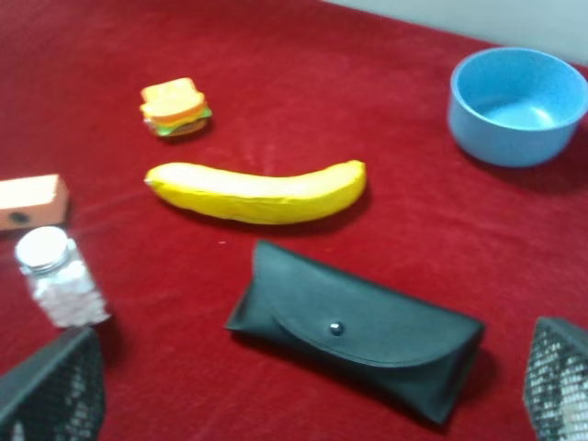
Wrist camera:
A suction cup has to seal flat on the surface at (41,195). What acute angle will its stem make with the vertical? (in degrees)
around 5 degrees
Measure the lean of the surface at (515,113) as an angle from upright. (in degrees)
around 81 degrees
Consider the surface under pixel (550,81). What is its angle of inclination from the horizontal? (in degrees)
around 86 degrees
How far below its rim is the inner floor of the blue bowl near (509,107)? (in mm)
around 53 millimetres
